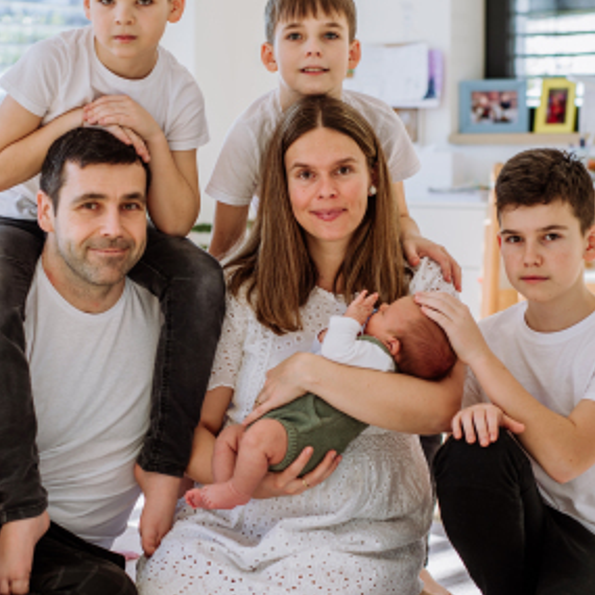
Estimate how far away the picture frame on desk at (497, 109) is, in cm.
504.3
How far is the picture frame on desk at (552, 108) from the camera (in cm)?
485.7
